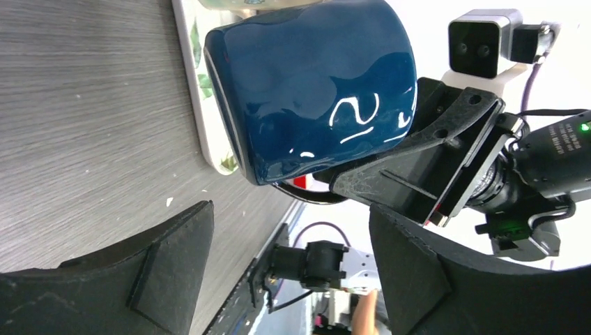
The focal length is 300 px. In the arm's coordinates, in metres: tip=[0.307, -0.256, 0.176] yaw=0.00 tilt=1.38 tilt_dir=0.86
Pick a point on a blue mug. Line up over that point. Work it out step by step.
Blue mug: at (313, 69)
Spot straight below the gripper: (55, 194)
Offset right in the picture ≈ -0.022 m, after correcting for the viewing angle (in raw pixels, the point is right of the landing spot)
Offset up in the picture ≈ 0.059 m
Picture right, in the arm's axes = (cos(yaw), sin(yaw)) = (cos(0.00), sin(0.00)) = (1.000, 0.000)
Picture up, in the arm's axes = (-sin(yaw), cos(yaw)) = (0.000, 1.000)
Move = offset right * picture right + offset up * picture up = -0.022 * (1.000, 0.000) + 0.059 * (0.000, 1.000) = (-0.022, 0.059) m
Goal = tip + move = (0.307, -0.256) + (-0.022, 0.059) = (0.285, -0.197) m
Length of the move = sqrt((-0.022)^2 + 0.059^2) = 0.063 m
Lined up before moving (within 0.02 m)? 0.063 >= 0.02, so no
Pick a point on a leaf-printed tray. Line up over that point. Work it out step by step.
Leaf-printed tray: at (198, 20)
Spot straight below the gripper: (55, 194)
Offset right in the picture ≈ 0.141 m
Offset up in the picture ≈ 0.173 m
Picture right, in the arm's axes = (cos(yaw), sin(yaw)) = (cos(0.00), sin(0.00)) = (1.000, 0.000)
Picture up, in the arm's axes = (-sin(yaw), cos(yaw)) = (0.000, 1.000)
Move = offset right * picture right + offset up * picture up = 0.141 * (1.000, 0.000) + 0.173 * (0.000, 1.000) = (0.141, 0.173) m
Goal = tip + move = (0.307, -0.256) + (0.141, 0.173) = (0.448, -0.083) m
Length of the move = sqrt(0.141^2 + 0.173^2) = 0.223 m
Lined up before moving (within 0.02 m)? 0.223 >= 0.02, so no
